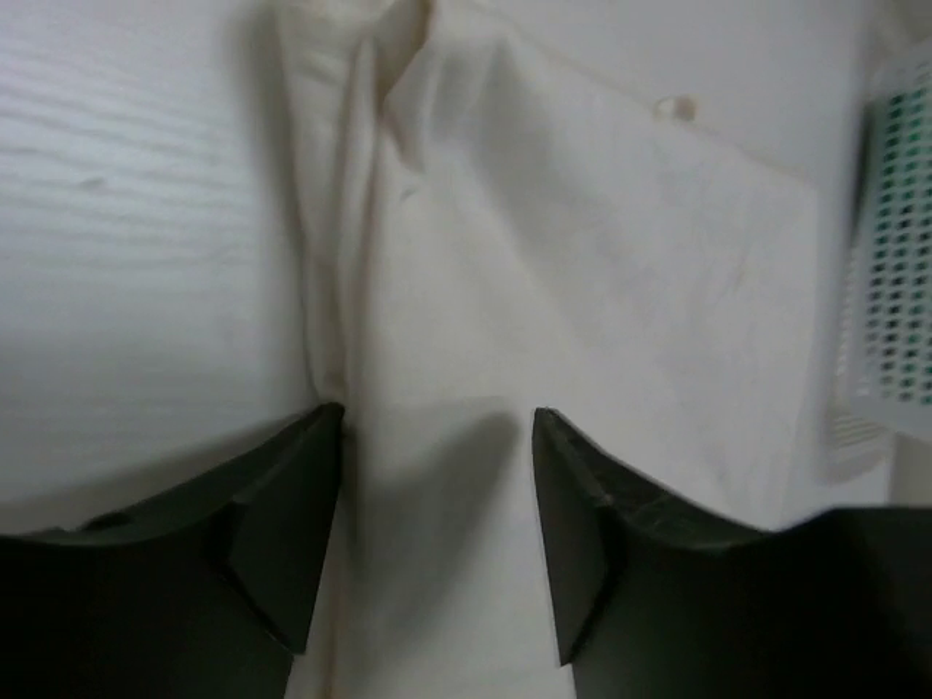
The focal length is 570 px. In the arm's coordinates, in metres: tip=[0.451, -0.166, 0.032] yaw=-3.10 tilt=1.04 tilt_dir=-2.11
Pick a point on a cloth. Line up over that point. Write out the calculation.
Cloth: pixel (529, 241)
Where the gripper would land: (432, 418)
Gap right in the picture: about 0.035 m
Gap up in the picture: about 0.049 m
Picture right, in the arm's axes = (cos(yaw), sin(yaw)) = (cos(-3.10), sin(-3.10)) = (-0.999, -0.042)
Picture up, in the arm's axes = (-sin(yaw), cos(yaw)) = (0.042, -0.999)
Move = gap right * picture right + gap up * picture up = 0.035 * (-0.999, -0.042) + 0.049 * (0.042, -0.999) = (-0.033, -0.050) m
New position = tip + move = (0.451, -0.166) + (-0.033, -0.050) = (0.418, -0.216) m
Length of the move = sqrt((-0.033)^2 + (-0.050)^2) = 0.060 m
Lined up already (within 0.02 m)? 0.060 >= 0.02, so no
